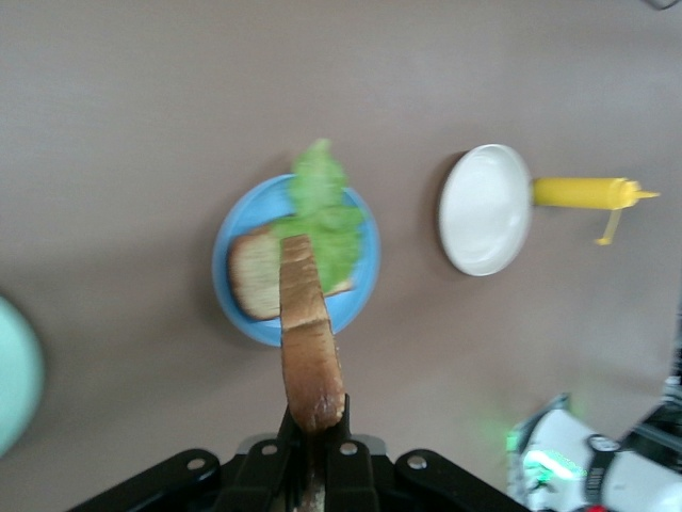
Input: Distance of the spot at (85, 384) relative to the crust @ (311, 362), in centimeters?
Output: Just about 36.0 centimeters.
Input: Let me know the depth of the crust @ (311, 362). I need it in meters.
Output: The crust @ (311, 362) sits about 0.135 meters away.
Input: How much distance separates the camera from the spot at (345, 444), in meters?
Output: 0.120 meters or so.
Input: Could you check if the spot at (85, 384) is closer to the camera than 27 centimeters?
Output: no
